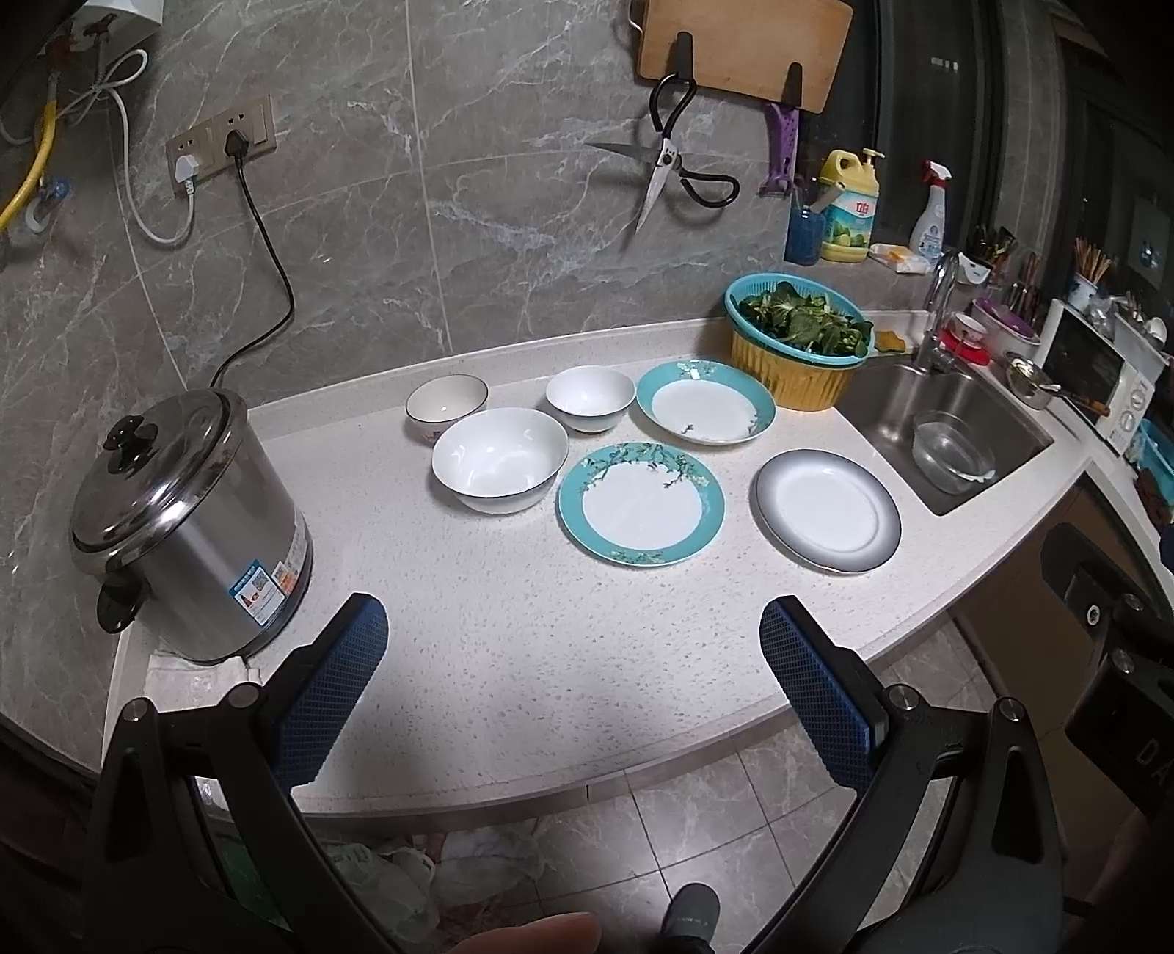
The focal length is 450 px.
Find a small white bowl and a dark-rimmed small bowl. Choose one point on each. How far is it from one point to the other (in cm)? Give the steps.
Small white bowl: at (589, 397), depth ≈ 65.5 cm
Dark-rimmed small bowl: at (446, 402), depth ≈ 64.6 cm
Gap in the image plane ≈ 21.1 cm
Depth gap = 65.5 − 64.6 = 0.9 cm
Straight-line distance = √(gap in the image plane² + depth gap²) = √(21.1² + 0.9²) = 21.1 cm
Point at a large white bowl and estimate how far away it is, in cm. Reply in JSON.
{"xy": [501, 459], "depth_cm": 57.9}
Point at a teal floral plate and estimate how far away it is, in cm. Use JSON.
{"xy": [640, 503], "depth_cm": 51.4}
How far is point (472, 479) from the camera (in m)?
0.55
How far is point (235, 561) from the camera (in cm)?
31.5
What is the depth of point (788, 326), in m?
0.57
